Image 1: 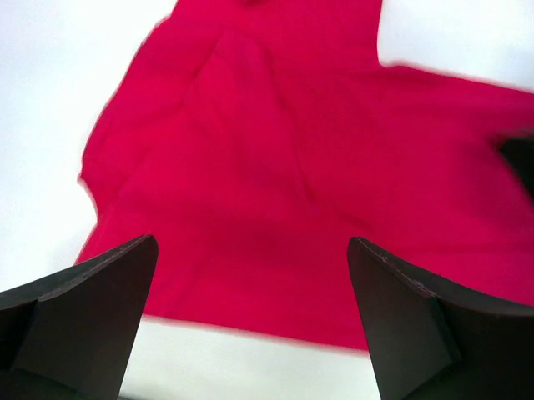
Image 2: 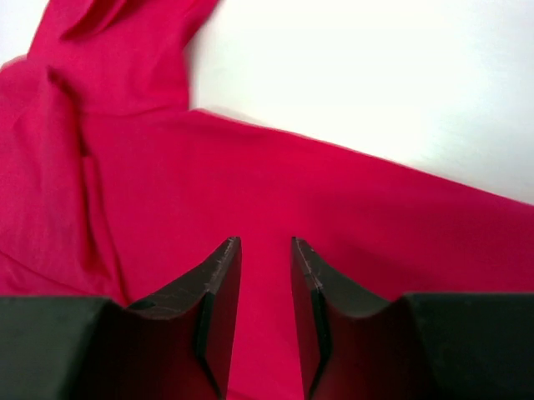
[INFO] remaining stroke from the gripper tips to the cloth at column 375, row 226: 24 millimeters
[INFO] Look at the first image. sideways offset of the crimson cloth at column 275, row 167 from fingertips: Right 16 millimeters
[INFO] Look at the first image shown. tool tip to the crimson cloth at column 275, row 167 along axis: 150 millimeters
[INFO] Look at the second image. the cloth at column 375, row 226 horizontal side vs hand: Right
